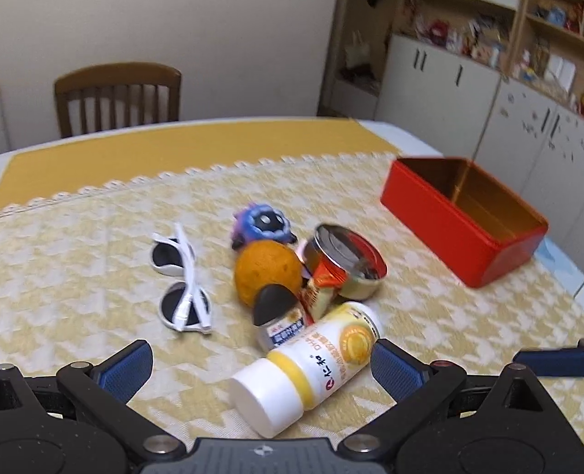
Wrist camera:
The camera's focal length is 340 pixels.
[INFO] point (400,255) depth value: 14.0in.
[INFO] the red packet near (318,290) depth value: 10.0in.
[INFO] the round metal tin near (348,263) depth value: 10.7in.
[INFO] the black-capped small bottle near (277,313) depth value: 8.7in.
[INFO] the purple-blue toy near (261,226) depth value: 11.2in.
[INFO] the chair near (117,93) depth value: 37.8in.
